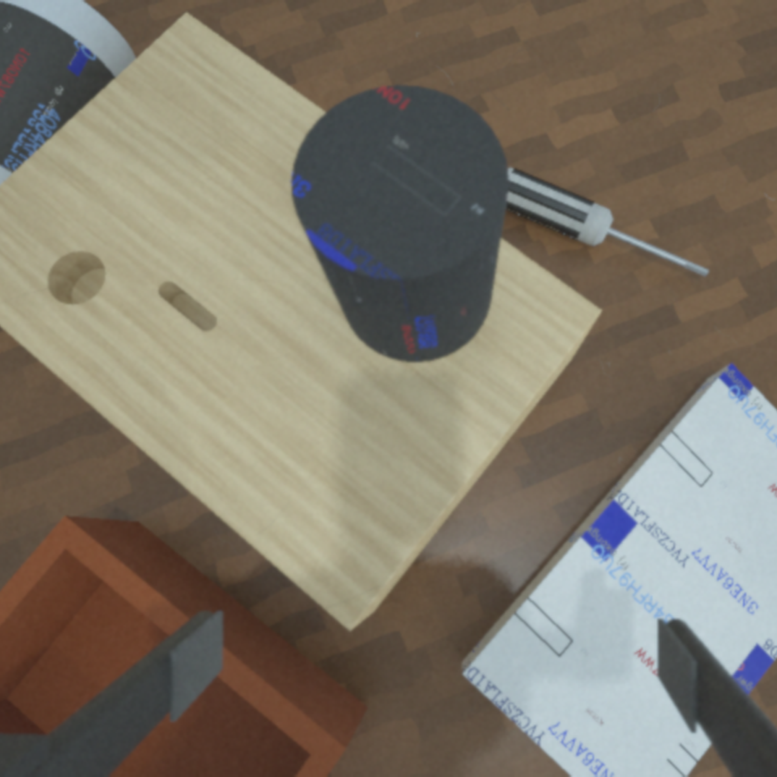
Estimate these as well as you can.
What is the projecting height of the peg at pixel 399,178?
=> approximately 67 millimetres
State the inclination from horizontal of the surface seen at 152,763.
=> approximately 0 deg
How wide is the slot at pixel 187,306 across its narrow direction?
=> approximately 6 millimetres
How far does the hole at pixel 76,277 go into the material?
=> approximately 14 millimetres
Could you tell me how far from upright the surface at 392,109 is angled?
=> approximately 90 deg
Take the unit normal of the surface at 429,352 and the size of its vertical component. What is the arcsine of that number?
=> approximately 0 deg
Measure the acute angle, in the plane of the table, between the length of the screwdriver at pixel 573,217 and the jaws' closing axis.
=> approximately 25 deg
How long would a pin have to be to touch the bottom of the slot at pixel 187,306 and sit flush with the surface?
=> approximately 11 millimetres
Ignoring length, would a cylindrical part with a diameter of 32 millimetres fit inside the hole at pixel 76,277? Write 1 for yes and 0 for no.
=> 0
